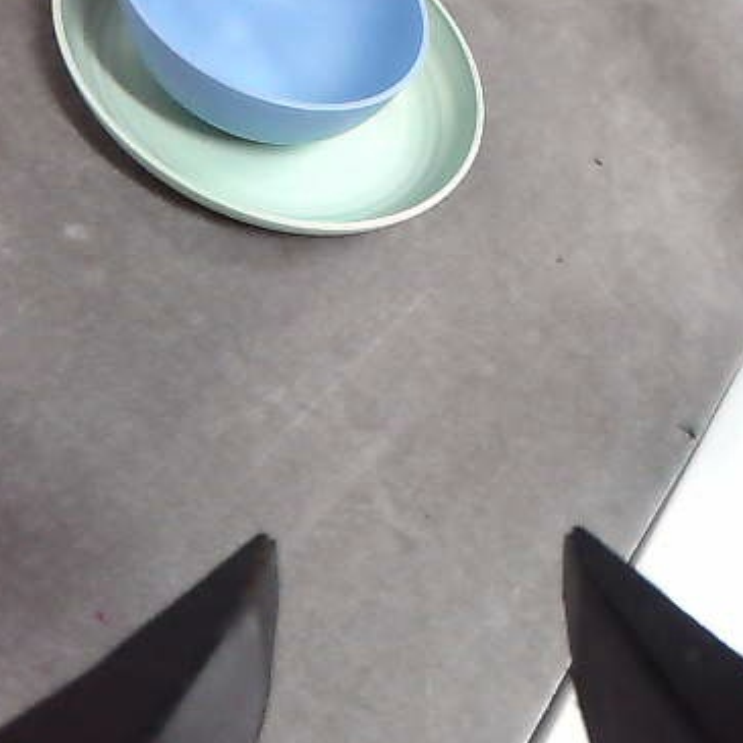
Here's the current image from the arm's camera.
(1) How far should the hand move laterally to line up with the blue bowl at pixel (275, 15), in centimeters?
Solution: Just about 7.4 cm left.
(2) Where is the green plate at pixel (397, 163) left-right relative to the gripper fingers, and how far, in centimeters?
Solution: 1.4 cm left or so.
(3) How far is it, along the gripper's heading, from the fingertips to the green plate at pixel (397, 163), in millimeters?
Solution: Close to 346 mm.
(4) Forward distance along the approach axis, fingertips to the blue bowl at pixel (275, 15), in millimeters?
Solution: The blue bowl at pixel (275, 15): 379 mm.
